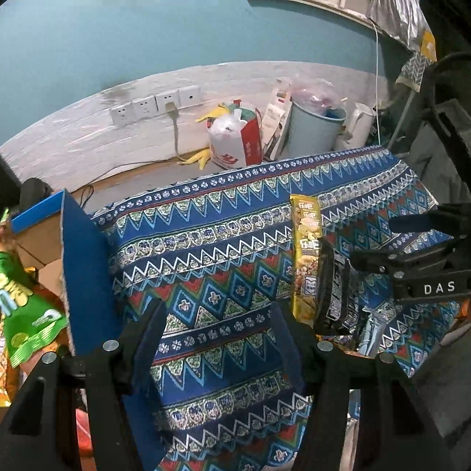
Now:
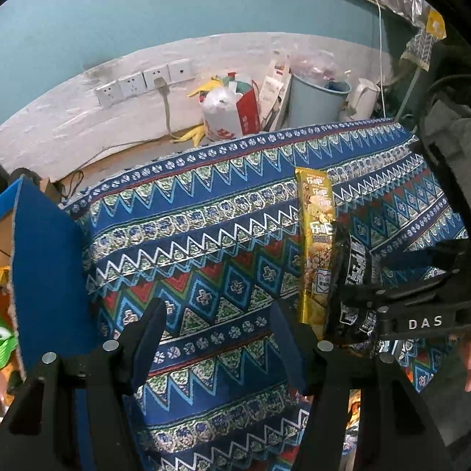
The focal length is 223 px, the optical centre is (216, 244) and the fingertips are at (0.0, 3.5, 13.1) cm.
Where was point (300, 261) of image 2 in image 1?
[292, 271]
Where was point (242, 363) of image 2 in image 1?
[244, 351]
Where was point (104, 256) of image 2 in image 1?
[131, 263]
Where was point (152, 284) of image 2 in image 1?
[172, 286]
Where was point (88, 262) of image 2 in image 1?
[114, 267]
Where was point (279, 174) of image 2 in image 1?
[276, 199]
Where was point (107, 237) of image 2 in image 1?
[134, 247]
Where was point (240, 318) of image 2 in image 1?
[243, 315]
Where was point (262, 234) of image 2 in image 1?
[261, 248]
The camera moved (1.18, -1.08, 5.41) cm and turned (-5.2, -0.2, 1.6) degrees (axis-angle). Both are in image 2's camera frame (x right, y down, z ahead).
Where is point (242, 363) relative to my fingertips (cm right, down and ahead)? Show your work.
Match in image 1: (244, 351)
Lens distortion: noticeable, but triangulation still works here
With the camera's turn undone = (244, 351) rotated by (5.2, 0.2, -1.6) degrees = (246, 326)
Shift in y = 326 - 363 = -37 px
Pixels from centre = 326 - 244 = 82 px
Depth = (focal length * move down - pixels from centre * move ahead) / shift = (223 * (-1.08) - 82 * 5.41) / (-37) = (-240.84 - 443.62) / (-37) = -684.46 / (-37) = 18.5 cm
Right of the camera: about 2.3 cm
Down from the camera: about 11.0 cm
Offset = (right, down, depth) - fingertips = (2.3, 11.0, 18.5) - (0.0, 3.5, 13.1) = (2.3, 7.5, 5.4) cm
Between the fingers? no
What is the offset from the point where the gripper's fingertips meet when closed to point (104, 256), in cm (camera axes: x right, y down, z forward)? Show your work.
Match in image 1: (131, 263)
Lens distortion: too large to triangulate
Depth by eye: about 21.4 cm
Right of the camera: about -11.8 cm
Down from the camera: about 1.3 cm
Offset = (right, down, depth) - fingertips = (-11.8, 1.3, 21.4) - (0.0, 3.5, 13.1) = (-11.8, -2.2, 8.3) cm
Between the fingers? no
